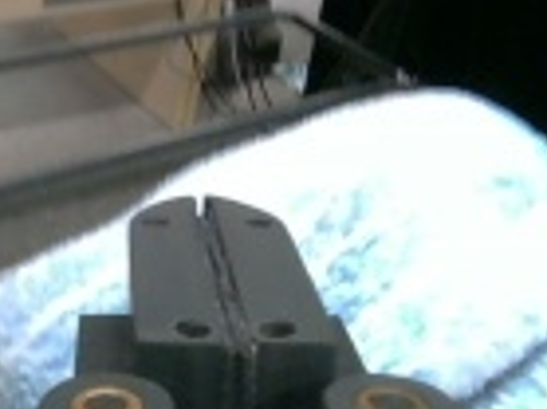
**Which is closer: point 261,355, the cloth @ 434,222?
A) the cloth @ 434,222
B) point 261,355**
B

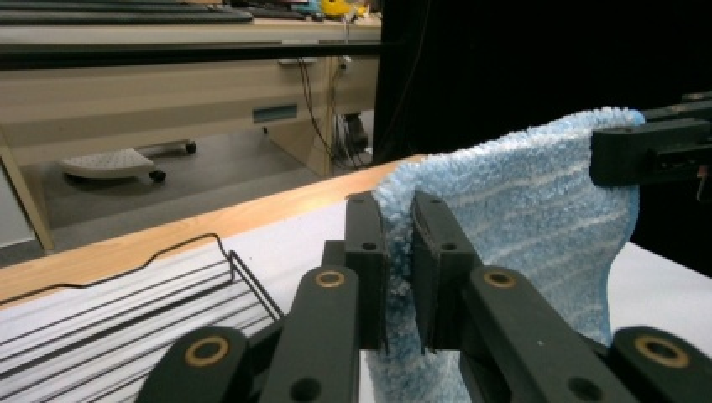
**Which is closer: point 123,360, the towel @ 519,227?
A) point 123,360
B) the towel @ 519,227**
B

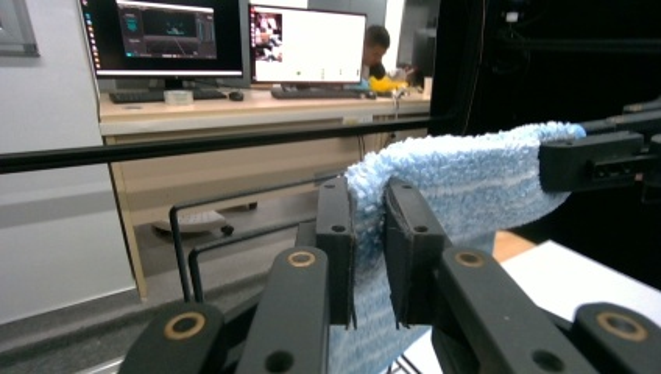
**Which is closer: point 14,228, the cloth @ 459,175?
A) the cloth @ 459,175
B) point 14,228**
A

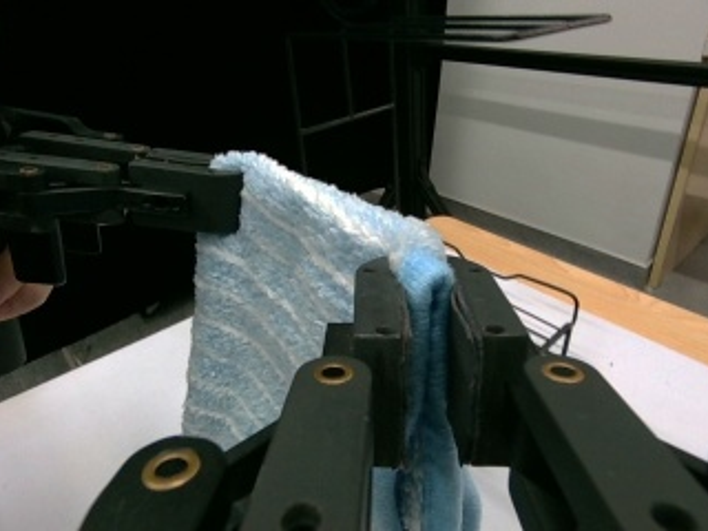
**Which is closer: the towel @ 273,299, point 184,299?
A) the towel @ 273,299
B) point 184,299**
A

